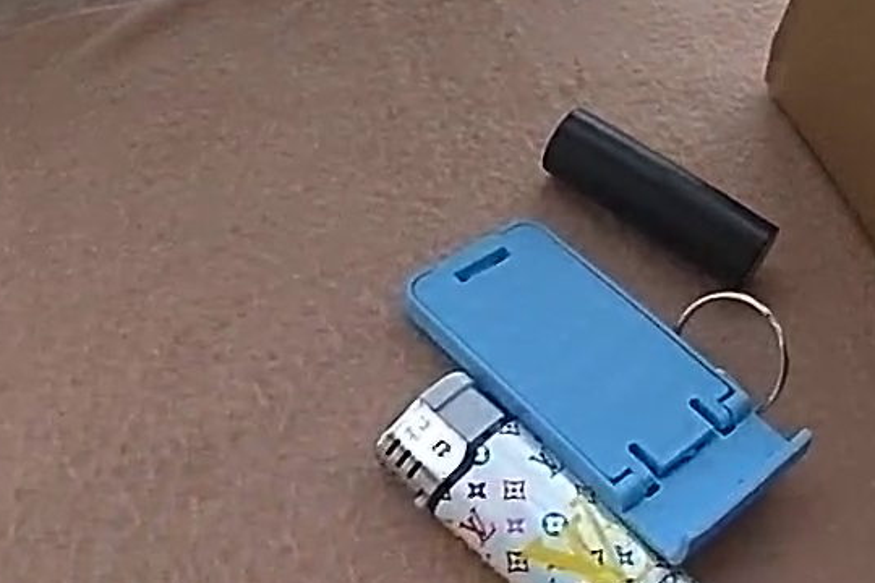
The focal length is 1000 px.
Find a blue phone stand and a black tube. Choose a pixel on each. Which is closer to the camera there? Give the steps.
Blue phone stand: at (595, 378), depth ≈ 18.2 cm
Black tube: at (660, 193), depth ≈ 20.2 cm
Comparison: 18.2 < 20.2
Closer to the camera: blue phone stand
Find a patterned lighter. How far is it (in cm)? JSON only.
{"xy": [580, 575], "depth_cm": 16.0}
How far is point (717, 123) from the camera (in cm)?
23.3
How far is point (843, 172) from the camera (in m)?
0.218
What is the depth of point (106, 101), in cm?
21.7
